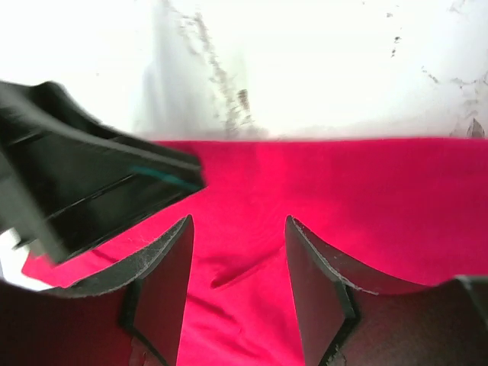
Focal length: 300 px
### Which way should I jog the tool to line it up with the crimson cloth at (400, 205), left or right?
right

